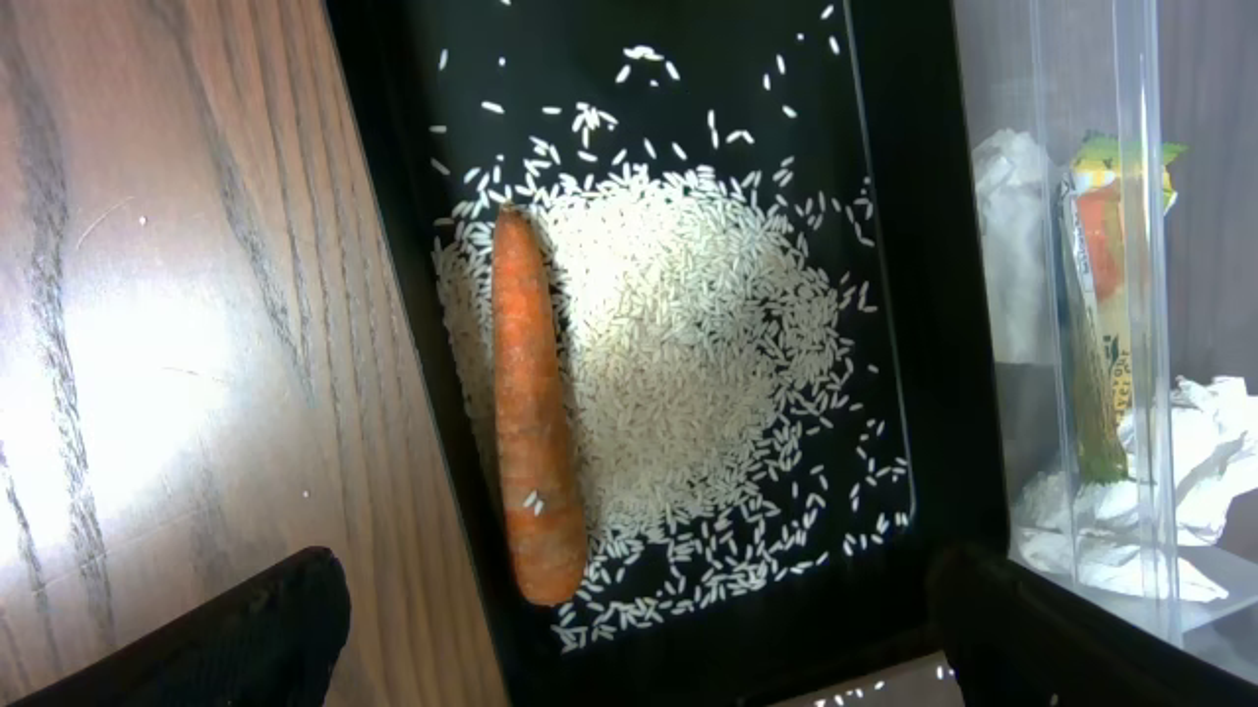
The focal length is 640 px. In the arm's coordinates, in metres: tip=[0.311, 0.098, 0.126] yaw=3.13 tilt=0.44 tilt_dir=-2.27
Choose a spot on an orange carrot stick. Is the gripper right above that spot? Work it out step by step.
Orange carrot stick: at (535, 411)
Going straight down, the gripper lands at: (529, 419)
Offset right in the image ~ 0.002 m
Offset up in the image ~ 0.003 m
Image right, in the arm's axes = (cos(yaw), sin(yaw)) = (cos(3.13), sin(3.13)) = (-1.000, 0.012)
Image up, in the arm's axes = (-sin(yaw), cos(yaw)) = (-0.012, -1.000)
Move = offset right * image right + offset up * image up = 0.002 * (-1.000, 0.012) + 0.003 * (-0.012, -1.000) = (-0.002, -0.003) m
Target = tip + move = (0.311, 0.098) + (-0.002, -0.003) = (0.309, 0.095) m
Length of the move = sqrt((-0.002)**2 + (-0.003)**2) = 0.004 m
Lined up (within 0.02 m)? 0.004 < 0.02, so yes
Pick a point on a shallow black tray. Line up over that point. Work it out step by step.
Shallow black tray: at (394, 177)
Going straight down, the gripper lands at: (529, 419)
Offset right in the image ~ -0.039 m
Offset up in the image ~ 0.077 m
Image right, in the arm's axes = (cos(yaw), sin(yaw)) = (cos(3.13), sin(3.13)) = (-1.000, 0.012)
Image up, in the arm's axes = (-sin(yaw), cos(yaw)) = (-0.012, -1.000)
Move = offset right * image right + offset up * image up = -0.039 * (-1.000, 0.012) + 0.077 * (-0.012, -1.000) = (0.038, -0.077) m
Target = tip + move = (0.311, 0.098) + (0.038, -0.077) = (0.349, 0.021) m
Length of the move = sqrt(0.038**2 + (-0.077)**2) = 0.086 m
Lined up before moving (within 0.02 m)? 0.086 >= 0.02, so no
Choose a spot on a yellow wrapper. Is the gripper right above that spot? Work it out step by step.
Yellow wrapper: at (1101, 295)
Going straight down, the gripper lands at: (529, 419)
Offset right in the image ~ 0.211 m
Offset up in the image ~ 0.039 m
Image right, in the arm's axes = (cos(yaw), sin(yaw)) = (cos(3.13), sin(3.13)) = (-1.000, 0.012)
Image up, in the arm's axes = (-sin(yaw), cos(yaw)) = (-0.012, -1.000)
Move = offset right * image right + offset up * image up = 0.211 * (-1.000, 0.012) + 0.039 * (-0.012, -1.000) = (-0.211, -0.036) m
Target = tip + move = (0.311, 0.098) + (-0.211, -0.036) = (0.100, 0.062) m
Length of the move = sqrt((-0.211)**2 + (-0.036)**2) = 0.214 m
Lined up (within 0.02 m)? 0.214 >= 0.02, so no
